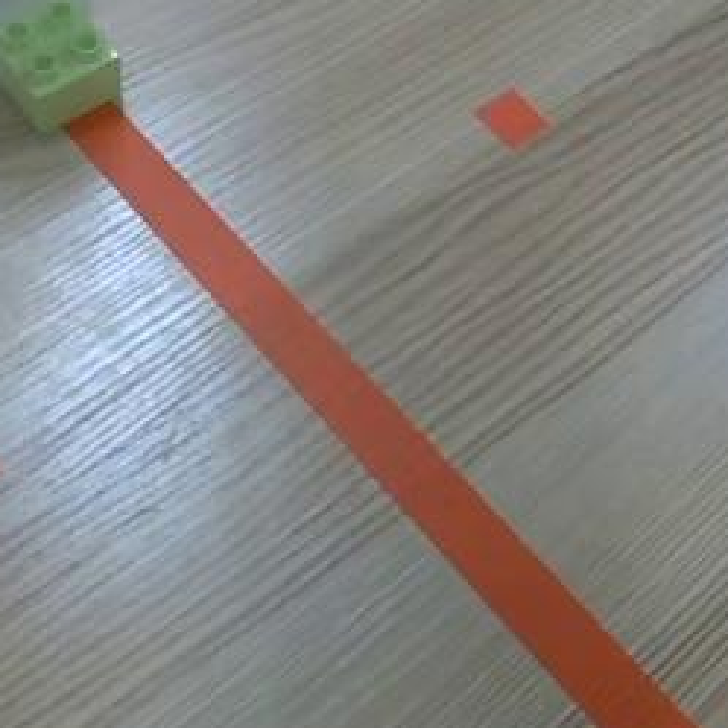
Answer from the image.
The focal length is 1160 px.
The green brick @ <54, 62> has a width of 0.036 metres.
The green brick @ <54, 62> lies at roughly 0.364 metres from the camera.
